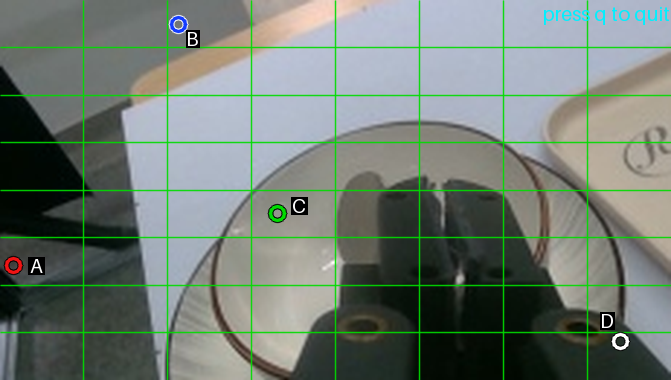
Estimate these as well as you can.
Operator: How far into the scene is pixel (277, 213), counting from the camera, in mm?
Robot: 246 mm
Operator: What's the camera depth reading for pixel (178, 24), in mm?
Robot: 1864 mm
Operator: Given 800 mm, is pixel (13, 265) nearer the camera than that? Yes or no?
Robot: No
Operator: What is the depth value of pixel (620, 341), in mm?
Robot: 71 mm
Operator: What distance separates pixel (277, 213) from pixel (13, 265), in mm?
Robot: 1555 mm
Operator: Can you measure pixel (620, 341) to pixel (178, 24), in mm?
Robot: 1912 mm
